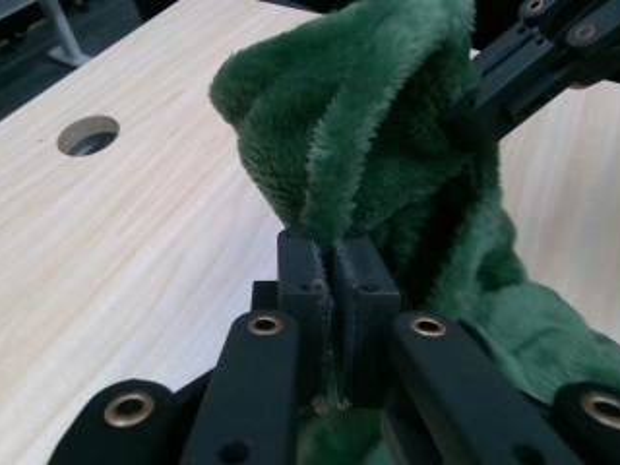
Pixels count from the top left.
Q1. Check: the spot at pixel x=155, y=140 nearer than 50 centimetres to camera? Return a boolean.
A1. True

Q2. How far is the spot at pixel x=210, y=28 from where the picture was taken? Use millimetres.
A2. About 422 millimetres from the camera.

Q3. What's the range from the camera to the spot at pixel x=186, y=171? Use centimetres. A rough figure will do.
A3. I'd say 30 centimetres.

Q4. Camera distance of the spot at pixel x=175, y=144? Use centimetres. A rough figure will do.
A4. About 32 centimetres.

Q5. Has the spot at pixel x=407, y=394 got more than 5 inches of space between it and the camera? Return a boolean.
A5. False

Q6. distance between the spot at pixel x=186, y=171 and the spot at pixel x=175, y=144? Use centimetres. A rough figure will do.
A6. Looks like 3 centimetres.

